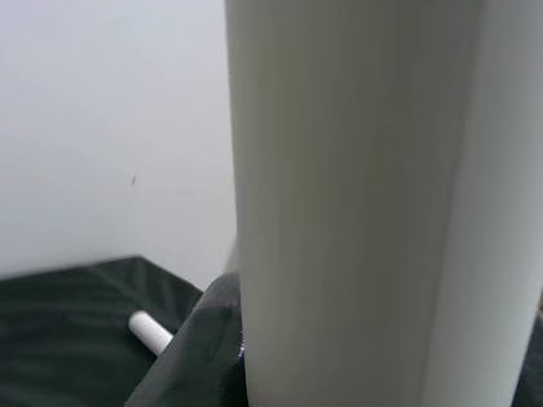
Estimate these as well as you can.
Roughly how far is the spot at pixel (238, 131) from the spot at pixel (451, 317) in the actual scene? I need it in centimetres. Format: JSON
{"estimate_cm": 3.2}
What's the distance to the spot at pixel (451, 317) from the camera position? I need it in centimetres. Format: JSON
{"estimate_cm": 5.8}
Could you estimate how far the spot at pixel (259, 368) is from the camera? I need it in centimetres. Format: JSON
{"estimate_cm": 5.8}
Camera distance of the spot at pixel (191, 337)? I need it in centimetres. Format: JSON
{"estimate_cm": 6.6}
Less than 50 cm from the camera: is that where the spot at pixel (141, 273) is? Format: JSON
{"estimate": false}
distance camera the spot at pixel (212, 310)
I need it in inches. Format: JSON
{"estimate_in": 2.8}
